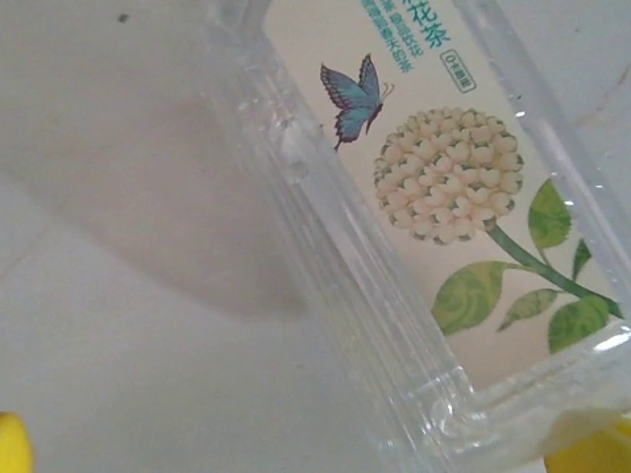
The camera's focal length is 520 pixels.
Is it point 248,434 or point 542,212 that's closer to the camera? It's point 542,212.
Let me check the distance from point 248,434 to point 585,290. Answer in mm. About 90 mm.
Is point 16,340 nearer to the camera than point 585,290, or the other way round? Point 585,290.
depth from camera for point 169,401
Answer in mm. The camera is 138 mm from point 169,401.
